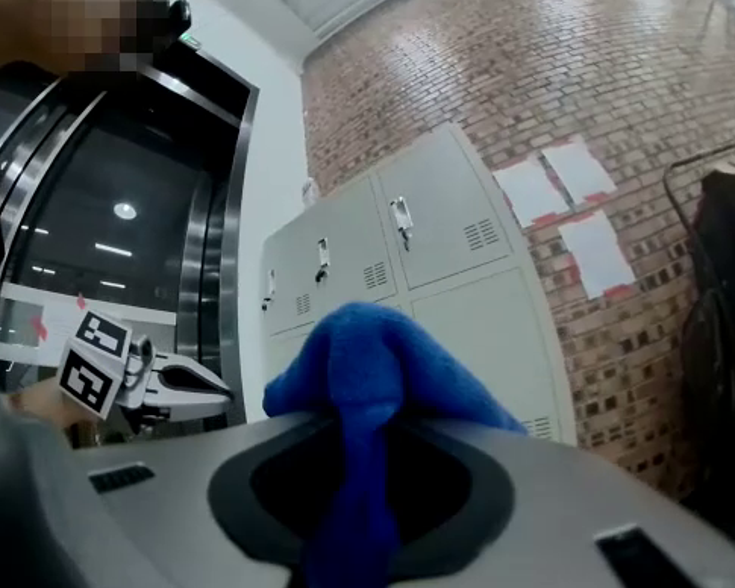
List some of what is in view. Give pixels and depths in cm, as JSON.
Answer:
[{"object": "cloth", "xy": [373, 365], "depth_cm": 8.7}]

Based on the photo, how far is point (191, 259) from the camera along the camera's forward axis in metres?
0.889

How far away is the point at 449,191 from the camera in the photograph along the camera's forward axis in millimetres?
546

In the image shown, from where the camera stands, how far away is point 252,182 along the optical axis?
109.6 cm

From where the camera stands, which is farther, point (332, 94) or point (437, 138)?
point (332, 94)

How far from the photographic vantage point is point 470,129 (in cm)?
95.7

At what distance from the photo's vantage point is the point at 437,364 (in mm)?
88

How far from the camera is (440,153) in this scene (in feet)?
1.887

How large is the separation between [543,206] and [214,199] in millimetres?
1511

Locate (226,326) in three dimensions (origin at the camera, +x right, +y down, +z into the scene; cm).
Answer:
(-51.0, 11.8, 74.8)

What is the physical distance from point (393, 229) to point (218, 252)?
2.353 feet

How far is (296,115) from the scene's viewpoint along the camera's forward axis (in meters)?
1.761

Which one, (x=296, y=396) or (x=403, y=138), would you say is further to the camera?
(x=403, y=138)

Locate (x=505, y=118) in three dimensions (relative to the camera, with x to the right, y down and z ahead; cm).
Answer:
(67.8, -85.8, 85.9)

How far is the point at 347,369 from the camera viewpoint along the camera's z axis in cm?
8.7

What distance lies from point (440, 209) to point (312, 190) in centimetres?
57.1

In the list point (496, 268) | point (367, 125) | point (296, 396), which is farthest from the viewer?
point (367, 125)

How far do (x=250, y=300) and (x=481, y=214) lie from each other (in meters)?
0.880
